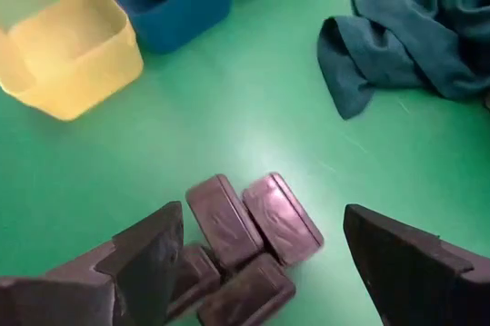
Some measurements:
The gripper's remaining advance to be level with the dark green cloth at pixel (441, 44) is 20.5 cm.
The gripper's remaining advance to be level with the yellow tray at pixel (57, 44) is 28.6 cm.
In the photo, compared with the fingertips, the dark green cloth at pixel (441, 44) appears higher.
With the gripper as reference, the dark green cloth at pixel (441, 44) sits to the right.
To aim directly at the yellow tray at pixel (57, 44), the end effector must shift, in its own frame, up.
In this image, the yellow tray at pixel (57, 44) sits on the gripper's left.
